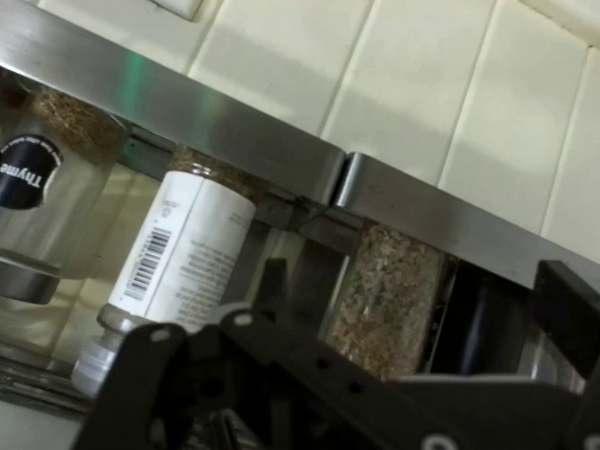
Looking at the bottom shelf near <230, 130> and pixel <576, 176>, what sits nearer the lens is the bottom shelf near <230, 130>.
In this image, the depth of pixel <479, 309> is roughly 22.4 cm.
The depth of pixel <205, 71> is 26.4 cm.
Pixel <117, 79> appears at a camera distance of 16.7 cm.
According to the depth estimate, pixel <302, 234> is 25.8 cm from the camera.
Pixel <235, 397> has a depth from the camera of 11.7 cm.
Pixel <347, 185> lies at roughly 18.4 cm from the camera.
